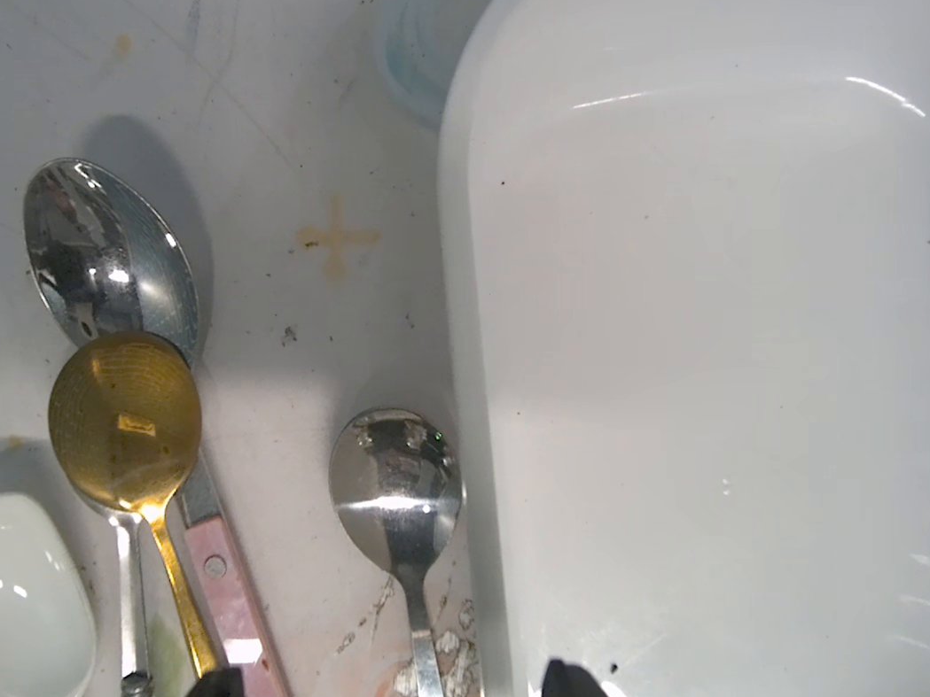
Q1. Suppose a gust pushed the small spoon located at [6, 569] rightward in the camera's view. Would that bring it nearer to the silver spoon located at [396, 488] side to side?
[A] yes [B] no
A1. A

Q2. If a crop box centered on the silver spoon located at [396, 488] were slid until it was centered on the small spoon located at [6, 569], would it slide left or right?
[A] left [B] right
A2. A

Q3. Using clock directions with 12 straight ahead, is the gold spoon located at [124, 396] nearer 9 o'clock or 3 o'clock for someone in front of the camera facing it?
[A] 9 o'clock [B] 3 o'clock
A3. B

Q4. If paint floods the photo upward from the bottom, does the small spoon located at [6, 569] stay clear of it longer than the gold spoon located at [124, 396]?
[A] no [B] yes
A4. A

